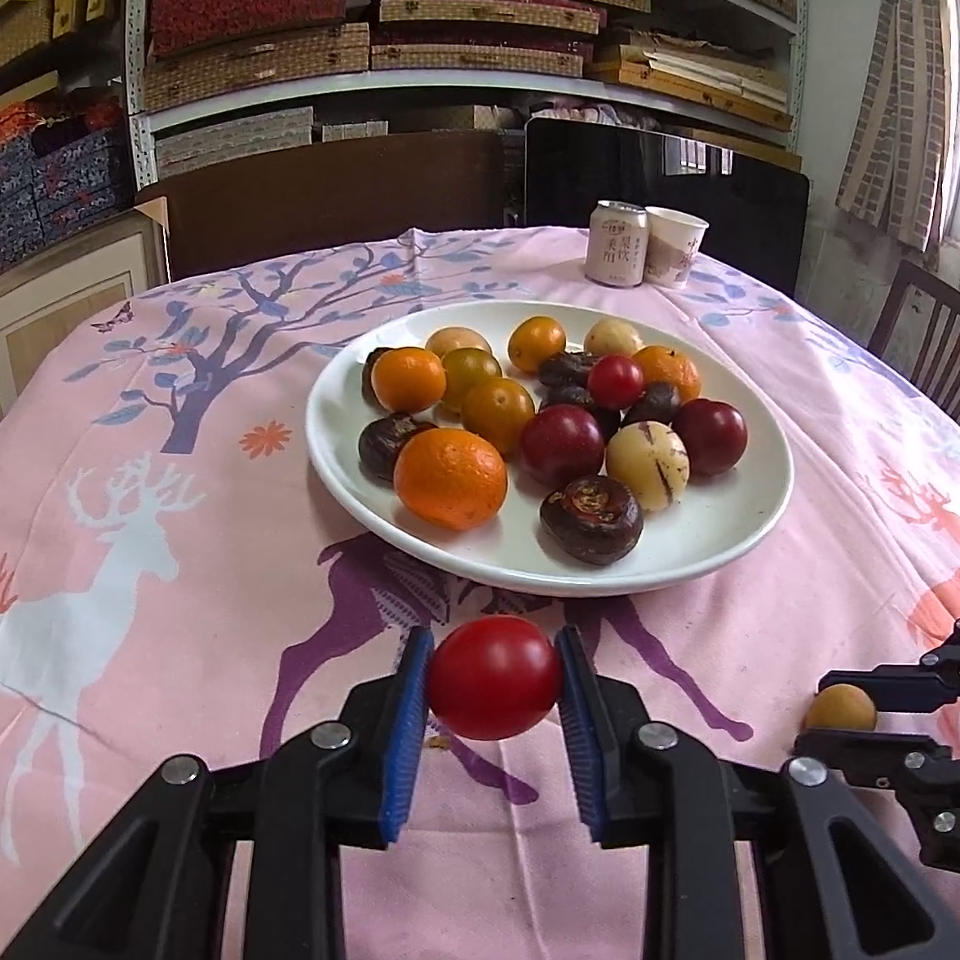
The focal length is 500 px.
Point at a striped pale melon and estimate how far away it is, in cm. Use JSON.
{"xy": [648, 466], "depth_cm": 20.9}
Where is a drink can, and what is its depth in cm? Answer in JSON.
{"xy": [616, 244], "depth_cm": 45.6}
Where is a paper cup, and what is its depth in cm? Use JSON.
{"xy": [675, 245], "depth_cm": 46.0}
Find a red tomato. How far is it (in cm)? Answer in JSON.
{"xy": [496, 690], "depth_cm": 10.2}
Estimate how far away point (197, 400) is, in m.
0.305
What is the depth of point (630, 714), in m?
0.086
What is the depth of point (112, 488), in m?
0.230
